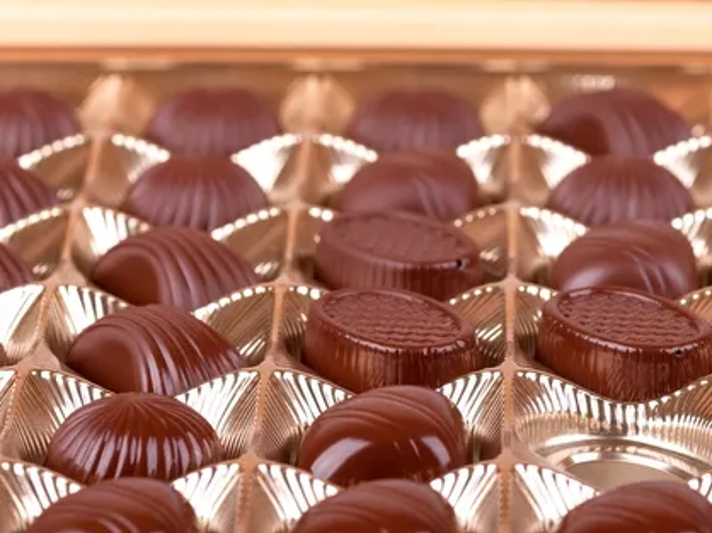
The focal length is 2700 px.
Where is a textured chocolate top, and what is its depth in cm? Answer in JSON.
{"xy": [120, 513], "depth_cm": 42.6}
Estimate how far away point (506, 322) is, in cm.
49.3
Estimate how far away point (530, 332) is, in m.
0.50
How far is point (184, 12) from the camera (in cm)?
55.3
